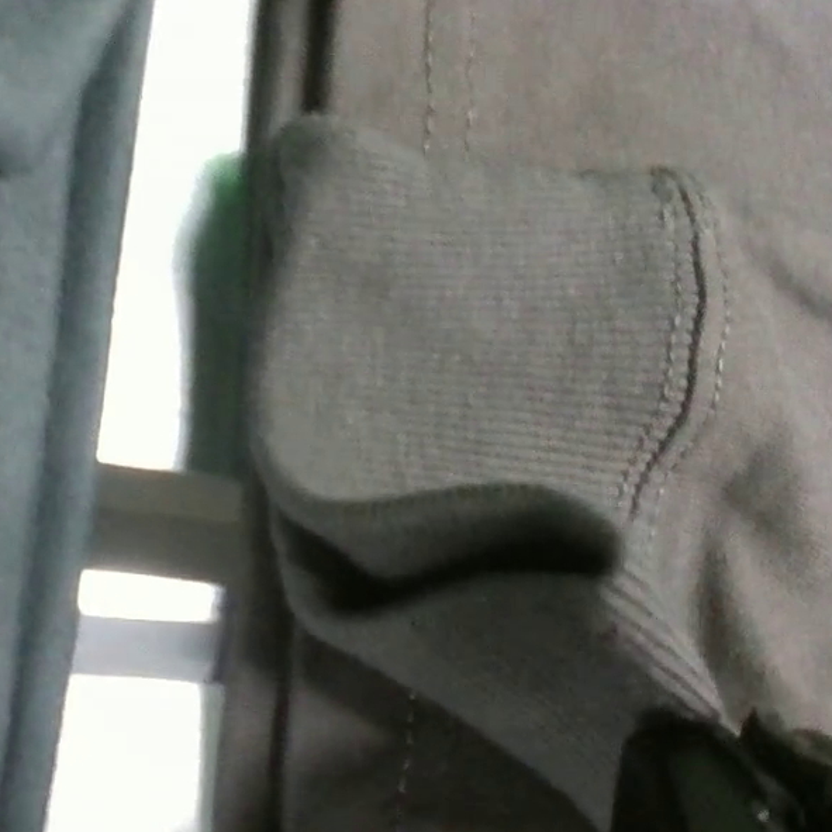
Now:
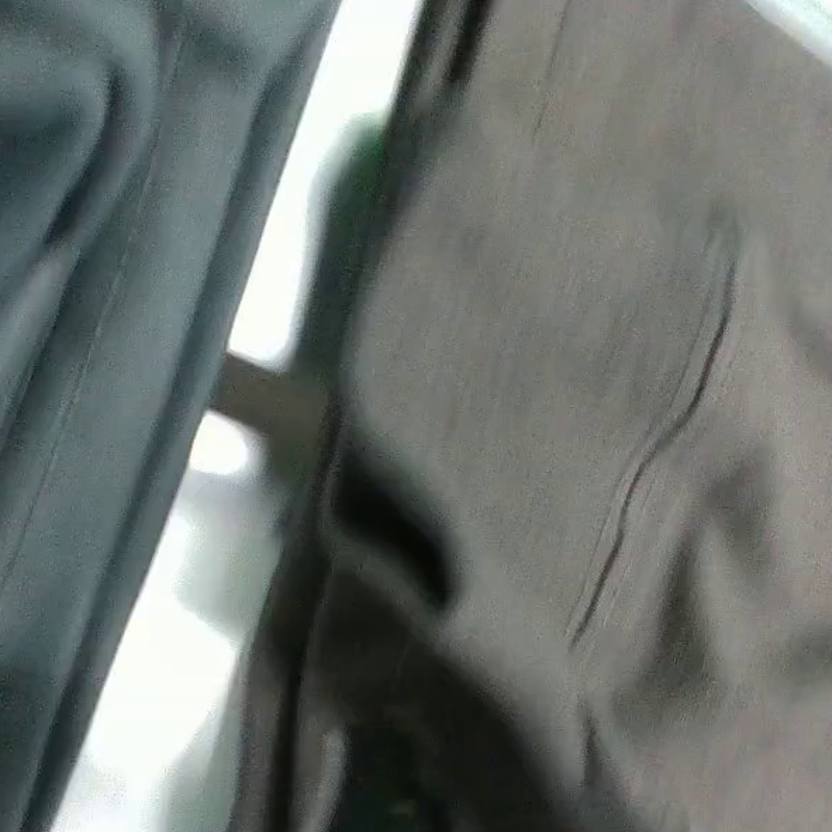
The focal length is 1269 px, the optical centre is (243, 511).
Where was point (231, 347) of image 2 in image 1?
[103, 464]
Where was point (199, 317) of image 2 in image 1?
[51, 445]
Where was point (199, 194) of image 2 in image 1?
[14, 292]
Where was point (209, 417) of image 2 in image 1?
[91, 561]
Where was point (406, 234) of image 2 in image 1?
[292, 277]
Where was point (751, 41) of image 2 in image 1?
out of view
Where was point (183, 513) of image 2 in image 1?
[86, 691]
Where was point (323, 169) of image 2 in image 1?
[172, 220]
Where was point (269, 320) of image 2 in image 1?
[144, 422]
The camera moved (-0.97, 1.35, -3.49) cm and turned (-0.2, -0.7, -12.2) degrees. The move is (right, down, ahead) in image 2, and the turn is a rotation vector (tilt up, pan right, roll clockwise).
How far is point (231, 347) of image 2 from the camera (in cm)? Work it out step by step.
Same point in image 1: (103, 464)
Lens distortion: small
Without the rotation = (103, 464) rotated by (0.2, 0.7, 12.2) degrees = (132, 433)
Shift in x = 132 - 231 = -99 px
Pixels from centre = 132 - 243 = -111 px
Depth = (focal length · move right - pixels from centre · move ahead) / shift = (1269 · (-0.97) - (-111) · (-3.49)) / (-99) = (-1230.93 - 387.39) / (-99) = -1618.32 / (-99) = 16.3 cm
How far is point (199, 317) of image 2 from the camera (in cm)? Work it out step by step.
Same point in image 1: (51, 445)
Lens distortion: small
Without the rotation = (51, 445) rotated by (0.2, 0.7, 12.2) degrees = (85, 403)
Shift in x = 85 - 199 = -114 px
Pixels from centre = 85 - 243 = -158 px
Depth = (focal length · move right - pixels from centre · move ahead) / shift = (1269 · (-0.97) - (-158) · (-3.49)) / (-114) = (-1230.93 - 551.42) / (-114) = -1782.35 / (-114) = 15.6 cm
